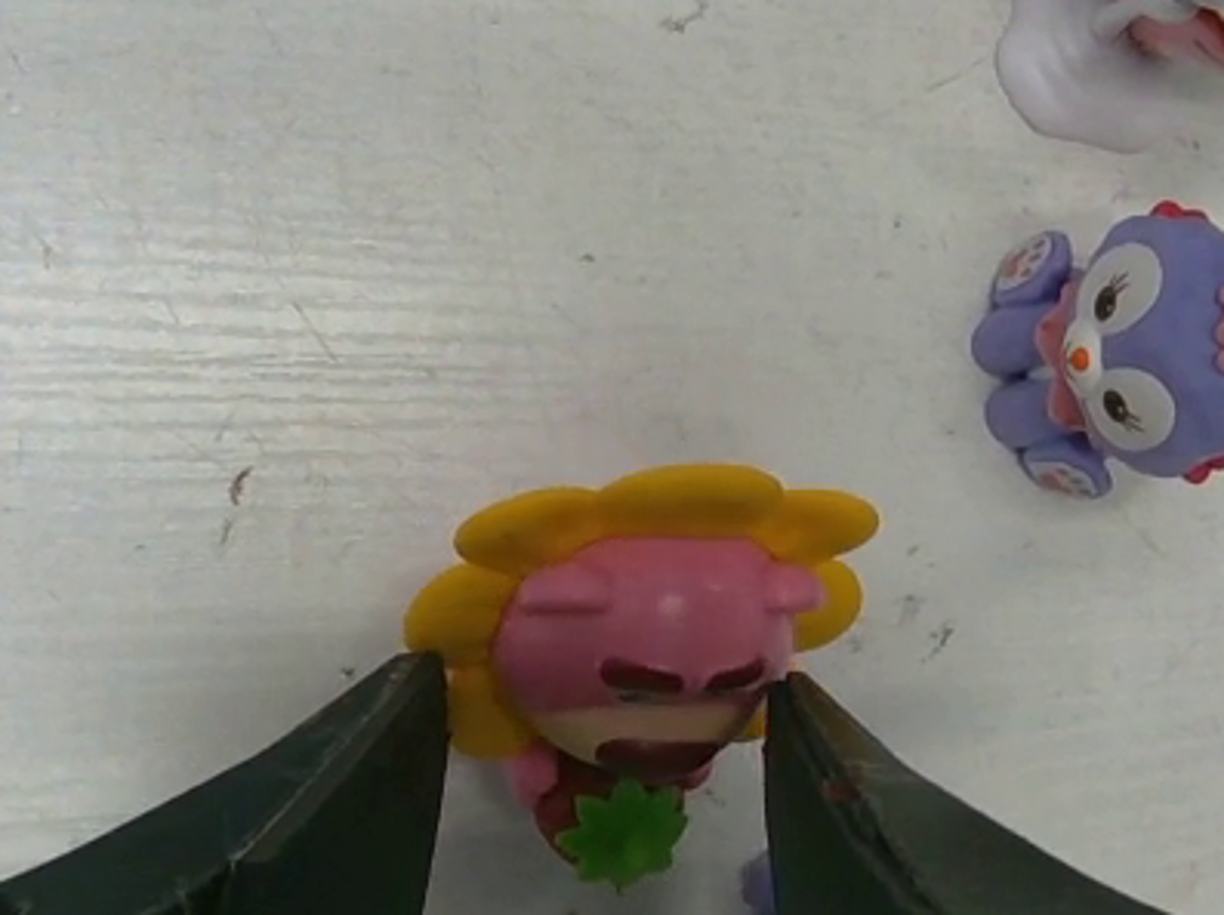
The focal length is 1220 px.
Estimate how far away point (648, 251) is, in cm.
18.9
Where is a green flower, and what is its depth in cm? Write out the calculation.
Pixel: (624, 839)
Edges: (570, 856), (684, 807)
Apparent size = √((684 − 570)² + (856 − 807)²) = 124 px
Actual size ≈ 1.6 cm
Depth = focal length × actual size / apparent size = 1220 × 1.6 / 124 = 15.7 cm
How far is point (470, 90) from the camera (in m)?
0.18
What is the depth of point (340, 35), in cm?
17.5
